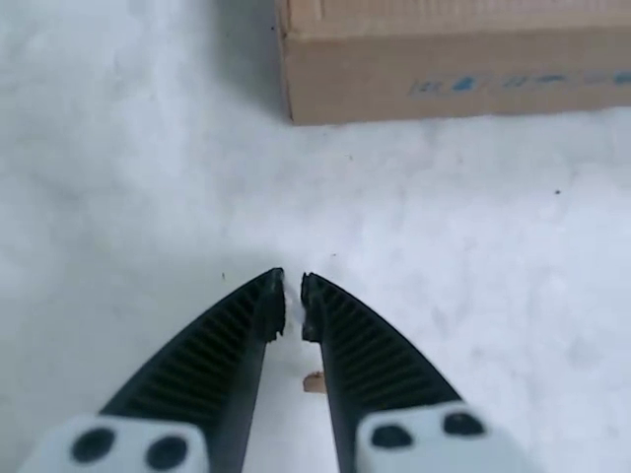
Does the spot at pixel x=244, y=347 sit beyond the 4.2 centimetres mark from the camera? Yes
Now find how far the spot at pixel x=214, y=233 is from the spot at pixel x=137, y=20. Straight line: 7.7 centimetres.
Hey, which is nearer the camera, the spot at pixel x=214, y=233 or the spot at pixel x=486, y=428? The spot at pixel x=486, y=428 is in front.
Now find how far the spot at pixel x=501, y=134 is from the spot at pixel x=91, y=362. Around 14.9 centimetres.
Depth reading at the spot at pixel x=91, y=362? Roughly 13.8 centimetres from the viewpoint.
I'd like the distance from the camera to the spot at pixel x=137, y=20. Somewhere near 15.0 centimetres.
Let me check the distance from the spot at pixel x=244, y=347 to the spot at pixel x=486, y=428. It comes to 5.5 centimetres.
